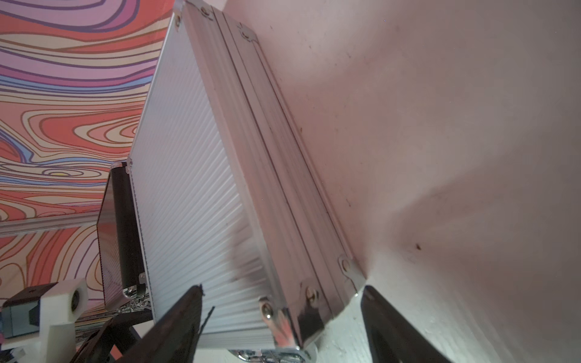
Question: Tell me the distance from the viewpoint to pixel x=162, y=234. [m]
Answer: 0.186 m

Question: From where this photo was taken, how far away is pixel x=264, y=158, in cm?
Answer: 11.6 cm

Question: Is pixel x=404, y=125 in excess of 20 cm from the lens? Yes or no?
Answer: No

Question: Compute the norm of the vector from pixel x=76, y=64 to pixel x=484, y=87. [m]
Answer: 0.540 m

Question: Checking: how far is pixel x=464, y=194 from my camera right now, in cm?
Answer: 9.2 cm

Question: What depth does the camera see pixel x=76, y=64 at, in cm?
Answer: 35.3 cm

